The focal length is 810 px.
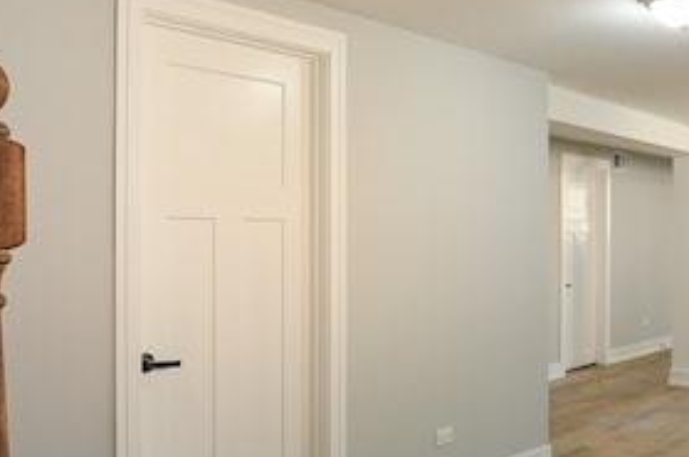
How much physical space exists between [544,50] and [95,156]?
8.39ft

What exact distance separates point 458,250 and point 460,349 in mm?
521

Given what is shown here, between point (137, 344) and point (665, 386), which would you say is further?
point (665, 386)

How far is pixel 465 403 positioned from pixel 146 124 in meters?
2.26

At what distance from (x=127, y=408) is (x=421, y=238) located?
1753 millimetres

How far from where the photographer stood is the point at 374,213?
380cm

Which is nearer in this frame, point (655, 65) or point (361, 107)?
point (361, 107)

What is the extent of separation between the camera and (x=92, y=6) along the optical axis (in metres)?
2.81

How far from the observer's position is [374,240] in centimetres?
380

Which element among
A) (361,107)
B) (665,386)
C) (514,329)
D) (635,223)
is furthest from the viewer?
(635,223)

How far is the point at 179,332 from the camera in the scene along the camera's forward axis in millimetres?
3168

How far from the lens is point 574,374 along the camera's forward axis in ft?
26.2

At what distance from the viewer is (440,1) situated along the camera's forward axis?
3472 millimetres

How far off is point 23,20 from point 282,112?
1189mm

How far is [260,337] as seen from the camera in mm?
3455

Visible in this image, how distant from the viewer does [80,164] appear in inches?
108

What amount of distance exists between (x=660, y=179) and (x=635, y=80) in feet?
16.7

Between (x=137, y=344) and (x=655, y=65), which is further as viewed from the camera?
(x=655, y=65)

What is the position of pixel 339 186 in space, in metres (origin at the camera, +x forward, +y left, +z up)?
(3.61, 0.02, 0.18)

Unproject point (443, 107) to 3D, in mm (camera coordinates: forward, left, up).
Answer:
(4167, -513, 617)

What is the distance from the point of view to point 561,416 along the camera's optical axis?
20.4ft

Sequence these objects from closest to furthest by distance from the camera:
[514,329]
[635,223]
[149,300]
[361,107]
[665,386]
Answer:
[149,300], [361,107], [514,329], [665,386], [635,223]

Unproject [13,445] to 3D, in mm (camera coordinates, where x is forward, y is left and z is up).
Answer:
(2558, 1031, -682)
